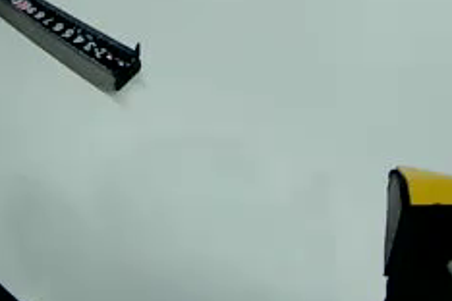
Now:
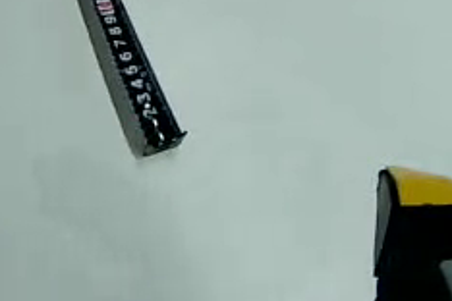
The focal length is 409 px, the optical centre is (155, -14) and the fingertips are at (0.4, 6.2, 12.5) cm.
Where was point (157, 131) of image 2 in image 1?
[116, 61]
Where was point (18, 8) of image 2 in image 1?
out of view
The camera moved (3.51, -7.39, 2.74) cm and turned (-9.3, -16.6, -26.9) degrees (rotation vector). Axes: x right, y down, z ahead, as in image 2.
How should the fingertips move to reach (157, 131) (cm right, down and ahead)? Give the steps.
In image 1: (116, 61)
Lens distortion: small
Corrected for the turn = (116, 61) rotated by (9.3, 16.6, 26.9) degrees = (217, -2)
Shift in y = -2 - 131 = -133 px
Pixels from centre = -2 - (-14) = 12 px
Depth = (focal length * move down - pixels from centre * move ahead) / shift = (409 * (-7.39) - 12 * 2.74) / (-133) = (-3022.51 - 32.88) / (-133) = -3055.39 / (-133) = 23.0 cm
Right of the camera ≈ 0.1 cm
Down from the camera ≈ 8.5 cm
From the fingertips = (right, down, depth) - fingertips = (0.1, 8.5, 23.0) - (0.4, 6.2, 12.5) = (-0.3, 2.3, 10.5) cm
If I closed now, would that point be between the fingertips? no
